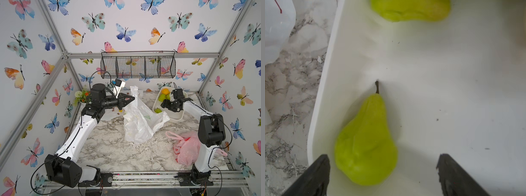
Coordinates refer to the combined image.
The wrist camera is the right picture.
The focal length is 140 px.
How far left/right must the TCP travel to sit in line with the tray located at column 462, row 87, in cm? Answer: Right: 8.9 centimeters
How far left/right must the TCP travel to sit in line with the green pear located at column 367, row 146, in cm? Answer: Left: 1.4 centimeters
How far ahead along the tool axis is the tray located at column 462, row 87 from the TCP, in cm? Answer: 7.6 centimeters
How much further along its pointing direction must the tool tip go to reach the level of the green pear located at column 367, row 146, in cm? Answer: 4.2 centimeters
